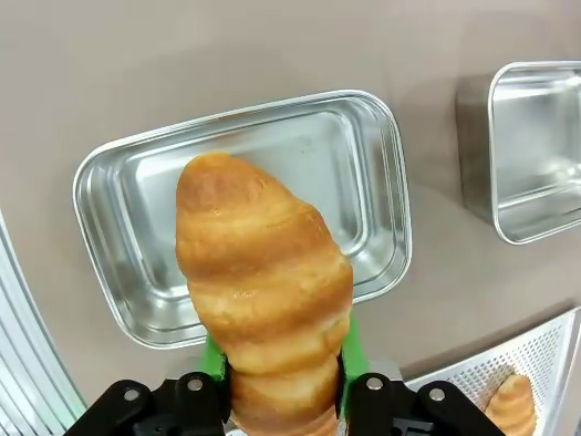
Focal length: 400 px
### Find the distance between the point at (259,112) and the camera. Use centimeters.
21.3 centimeters

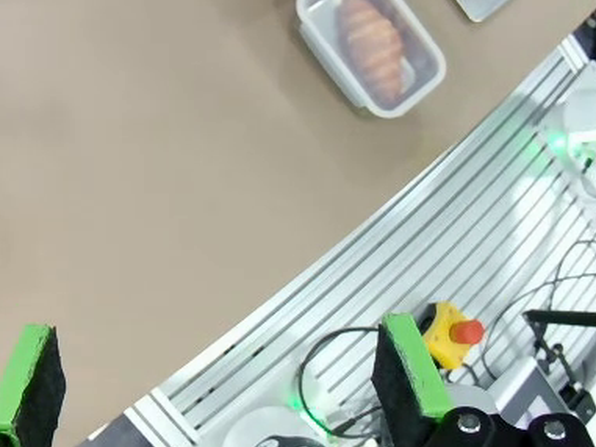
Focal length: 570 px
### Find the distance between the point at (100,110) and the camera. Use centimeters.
61.6 centimeters

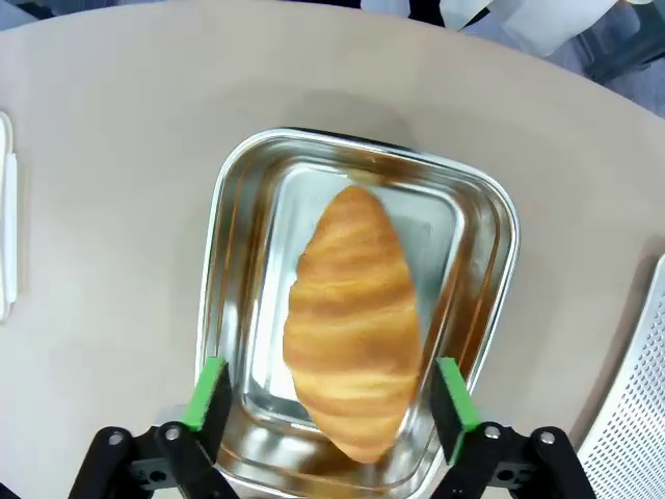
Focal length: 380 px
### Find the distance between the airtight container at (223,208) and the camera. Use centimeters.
15.5 centimeters

